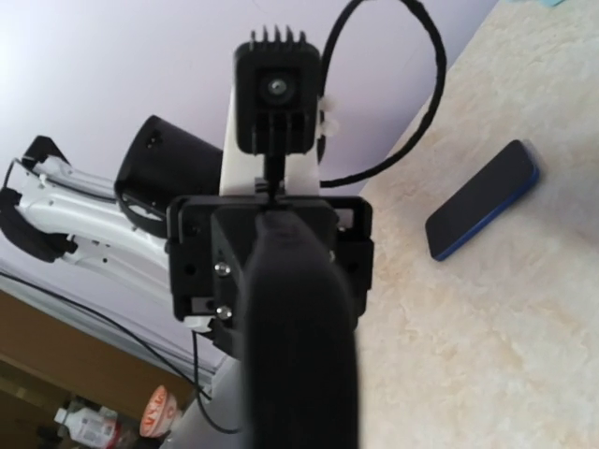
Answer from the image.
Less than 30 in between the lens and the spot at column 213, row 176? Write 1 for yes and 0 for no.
1
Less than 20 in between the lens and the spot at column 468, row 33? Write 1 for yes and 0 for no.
0
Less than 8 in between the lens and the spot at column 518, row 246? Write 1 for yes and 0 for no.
0
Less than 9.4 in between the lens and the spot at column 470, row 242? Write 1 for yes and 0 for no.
0
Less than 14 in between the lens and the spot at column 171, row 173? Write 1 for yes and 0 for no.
1
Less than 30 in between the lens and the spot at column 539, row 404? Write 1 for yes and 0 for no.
1
